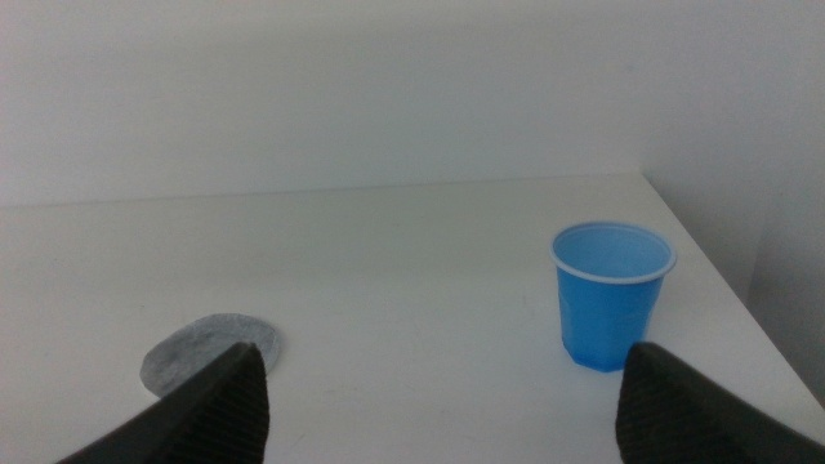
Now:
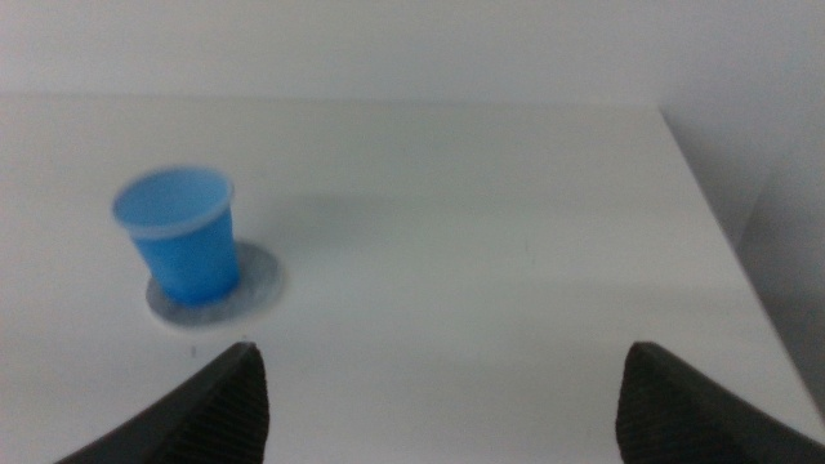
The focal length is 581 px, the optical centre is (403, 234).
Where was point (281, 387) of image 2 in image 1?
[278, 449]
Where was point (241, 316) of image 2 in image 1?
hidden
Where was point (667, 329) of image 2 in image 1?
hidden
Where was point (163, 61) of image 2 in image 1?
[167, 166]
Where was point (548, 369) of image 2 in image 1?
[555, 411]
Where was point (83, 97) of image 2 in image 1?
[91, 207]
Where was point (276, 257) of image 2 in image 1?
[273, 328]
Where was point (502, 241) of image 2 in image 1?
[498, 297]
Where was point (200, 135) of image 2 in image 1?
[201, 230]
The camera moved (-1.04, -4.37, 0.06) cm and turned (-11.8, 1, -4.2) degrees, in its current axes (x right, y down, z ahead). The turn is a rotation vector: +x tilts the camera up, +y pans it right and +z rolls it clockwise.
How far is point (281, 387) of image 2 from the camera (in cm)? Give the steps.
In image 1: (278, 449)
Lens distortion: small
With the camera's turn undone = (278, 449) rotated by (11.8, -1, 4.2) degrees = (263, 312)
Parallax in y = 312 - 387 = -75 px
Pixels from centre = 312 - 234 = 78 px
Depth = (focal length × move down - pixels from centre × move ahead) / parallax = (581 × (-4.37) - 78 × 0.06) / (-75) = (-2538.97 - 4.68) / (-75) = -2543.65 / (-75) = 33.9 cm
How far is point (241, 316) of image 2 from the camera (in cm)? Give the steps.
In image 1: hidden, so can't triangulate
Estimated depth ≈ 37.6 cm
